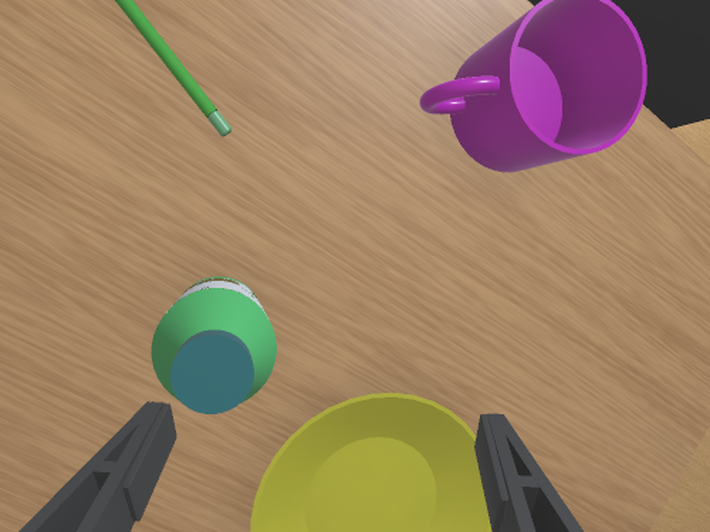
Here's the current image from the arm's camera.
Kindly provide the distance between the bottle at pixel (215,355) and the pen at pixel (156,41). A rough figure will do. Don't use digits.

twenty-one centimetres

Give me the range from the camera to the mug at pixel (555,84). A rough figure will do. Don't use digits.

thirty-nine centimetres

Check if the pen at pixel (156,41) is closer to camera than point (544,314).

yes

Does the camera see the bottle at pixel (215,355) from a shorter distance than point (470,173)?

yes

